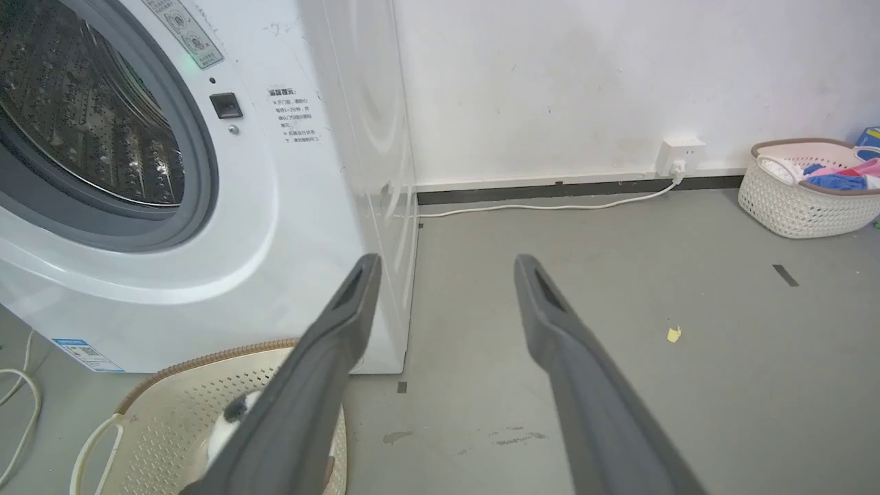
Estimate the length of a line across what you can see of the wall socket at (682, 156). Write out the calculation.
Physical span: about 11.7 cm
Opposite edges: (657, 158), (705, 156)
Span in the image = sqrt((705 - 657)^2 + (158 - 156)^2) = 48 px
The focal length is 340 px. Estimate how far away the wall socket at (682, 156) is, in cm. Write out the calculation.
Depth = focal length * physical span / span in the image = 340 * 11.7 / 48 = 82.9 cm
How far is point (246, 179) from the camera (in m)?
0.350
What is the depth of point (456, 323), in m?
0.674
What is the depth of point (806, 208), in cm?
70.3
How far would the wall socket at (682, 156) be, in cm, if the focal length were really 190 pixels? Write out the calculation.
Depth = focal length * physical span / span in the image = 190 * 11.7 / 48 = 46.3 cm
